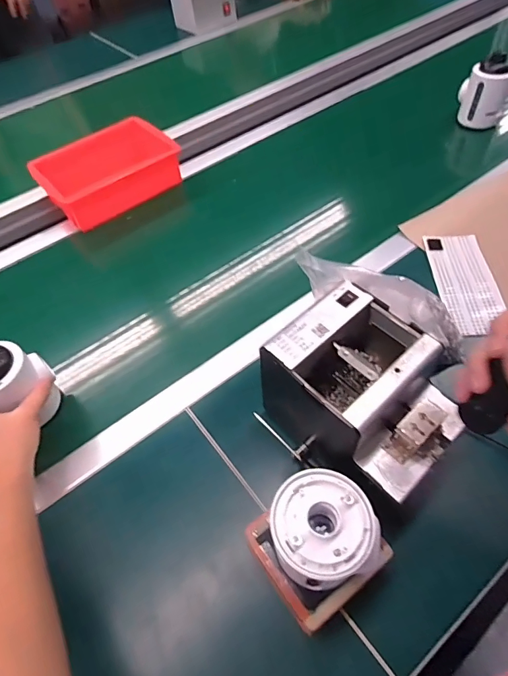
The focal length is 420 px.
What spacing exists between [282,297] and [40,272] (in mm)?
799

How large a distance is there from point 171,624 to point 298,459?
0.203 metres

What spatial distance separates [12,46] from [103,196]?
1282 millimetres

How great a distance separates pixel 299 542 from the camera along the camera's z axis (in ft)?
1.017

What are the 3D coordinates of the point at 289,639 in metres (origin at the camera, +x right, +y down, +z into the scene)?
(0.033, 0.280, 0.387)

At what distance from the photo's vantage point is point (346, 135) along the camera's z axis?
3.743ft

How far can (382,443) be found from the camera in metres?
0.404

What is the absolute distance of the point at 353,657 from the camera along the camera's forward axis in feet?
1.235

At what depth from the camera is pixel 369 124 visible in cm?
107.9

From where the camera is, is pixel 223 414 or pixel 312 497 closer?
pixel 312 497

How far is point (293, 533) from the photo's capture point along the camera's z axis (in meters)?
0.318

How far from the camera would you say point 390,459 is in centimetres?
39.6

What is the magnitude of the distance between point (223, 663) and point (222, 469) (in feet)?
0.587

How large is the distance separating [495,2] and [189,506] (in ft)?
5.154

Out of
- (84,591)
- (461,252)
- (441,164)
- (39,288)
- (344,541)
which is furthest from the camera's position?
(39,288)

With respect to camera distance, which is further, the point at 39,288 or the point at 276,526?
the point at 39,288

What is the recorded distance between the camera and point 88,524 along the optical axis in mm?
486

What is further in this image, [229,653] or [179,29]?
[179,29]

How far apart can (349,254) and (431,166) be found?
37.4cm

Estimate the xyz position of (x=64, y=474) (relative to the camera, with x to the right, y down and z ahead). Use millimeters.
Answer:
(-250, 180, 552)

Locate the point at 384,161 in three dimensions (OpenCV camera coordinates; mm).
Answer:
(345, -469, 1103)

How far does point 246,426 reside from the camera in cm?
50.1

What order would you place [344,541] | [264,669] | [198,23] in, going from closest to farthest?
[344,541] < [264,669] < [198,23]
